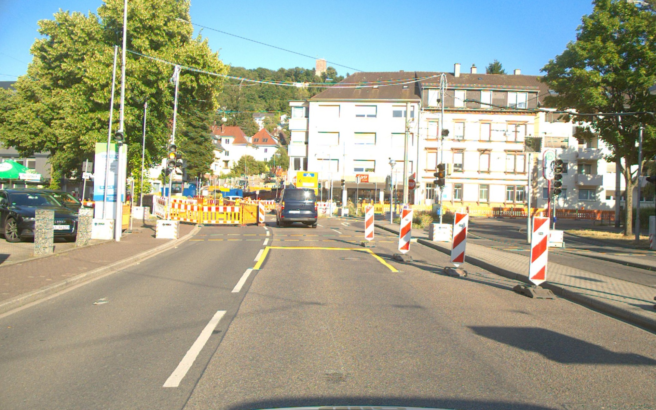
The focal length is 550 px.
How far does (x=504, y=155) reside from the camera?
204ft

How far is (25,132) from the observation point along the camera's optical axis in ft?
152

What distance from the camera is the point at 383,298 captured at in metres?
8.52

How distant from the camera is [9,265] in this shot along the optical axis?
10.8 metres

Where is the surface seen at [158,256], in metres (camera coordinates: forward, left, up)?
(14.35, 4.55, -1.36)

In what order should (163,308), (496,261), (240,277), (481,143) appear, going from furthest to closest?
(481,143) > (496,261) > (240,277) > (163,308)

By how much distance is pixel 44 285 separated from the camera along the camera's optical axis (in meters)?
9.13

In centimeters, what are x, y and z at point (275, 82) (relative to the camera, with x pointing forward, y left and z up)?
(2032, 214, 420)

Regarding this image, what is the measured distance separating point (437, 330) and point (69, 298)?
5762 millimetres

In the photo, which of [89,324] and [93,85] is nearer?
[89,324]

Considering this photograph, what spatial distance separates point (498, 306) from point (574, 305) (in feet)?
4.47

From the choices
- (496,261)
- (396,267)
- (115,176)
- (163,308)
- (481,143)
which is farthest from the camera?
(481,143)

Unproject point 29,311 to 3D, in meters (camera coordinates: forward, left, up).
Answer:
(7.54, 4.16, -1.43)

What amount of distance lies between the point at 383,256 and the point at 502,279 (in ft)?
14.8

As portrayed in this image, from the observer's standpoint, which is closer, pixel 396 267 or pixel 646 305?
pixel 646 305

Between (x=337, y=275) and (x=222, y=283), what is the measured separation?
233cm

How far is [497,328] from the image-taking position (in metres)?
6.75

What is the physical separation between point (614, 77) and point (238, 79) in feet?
56.9

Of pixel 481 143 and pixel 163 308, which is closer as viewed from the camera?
pixel 163 308

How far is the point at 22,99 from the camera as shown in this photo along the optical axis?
47.0 m

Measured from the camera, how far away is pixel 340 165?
208 ft

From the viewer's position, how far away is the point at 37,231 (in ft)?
50.1

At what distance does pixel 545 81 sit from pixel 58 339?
28121mm
